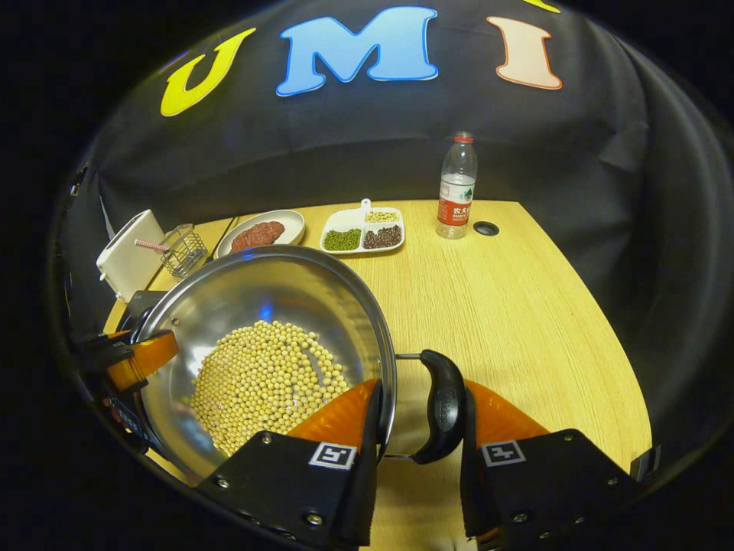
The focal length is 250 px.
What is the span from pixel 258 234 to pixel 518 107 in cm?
64.7

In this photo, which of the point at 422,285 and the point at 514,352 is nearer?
the point at 514,352

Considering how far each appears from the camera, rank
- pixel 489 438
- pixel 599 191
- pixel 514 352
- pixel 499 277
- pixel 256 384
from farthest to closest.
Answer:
1. pixel 599 191
2. pixel 499 277
3. pixel 514 352
4. pixel 256 384
5. pixel 489 438

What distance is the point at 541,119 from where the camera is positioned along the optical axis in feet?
1.111

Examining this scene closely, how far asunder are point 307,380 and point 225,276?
15.3 centimetres

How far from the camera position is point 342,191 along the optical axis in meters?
0.570

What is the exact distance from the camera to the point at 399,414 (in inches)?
8.59

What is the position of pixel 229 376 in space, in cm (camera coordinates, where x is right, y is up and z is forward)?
(-14.6, -11.2, 20.3)

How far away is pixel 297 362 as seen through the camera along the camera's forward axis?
8.25 inches

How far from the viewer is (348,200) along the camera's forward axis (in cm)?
58.7

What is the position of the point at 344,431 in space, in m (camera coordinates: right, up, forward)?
(-0.013, -0.071, 0.081)

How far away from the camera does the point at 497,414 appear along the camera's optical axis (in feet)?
0.263

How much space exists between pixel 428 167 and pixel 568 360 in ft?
1.666

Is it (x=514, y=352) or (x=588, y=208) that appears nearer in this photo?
(x=514, y=352)

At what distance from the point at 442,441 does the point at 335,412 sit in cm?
5.2

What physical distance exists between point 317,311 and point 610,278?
79.5 centimetres

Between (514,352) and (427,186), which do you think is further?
(427,186)

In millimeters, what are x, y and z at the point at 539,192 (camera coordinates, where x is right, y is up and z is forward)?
(428, 250, 482)

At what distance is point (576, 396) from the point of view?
0.561ft

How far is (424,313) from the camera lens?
0.318 meters

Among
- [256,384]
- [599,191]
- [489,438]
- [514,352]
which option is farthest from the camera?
[599,191]

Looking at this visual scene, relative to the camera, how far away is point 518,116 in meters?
0.355

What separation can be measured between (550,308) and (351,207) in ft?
1.599
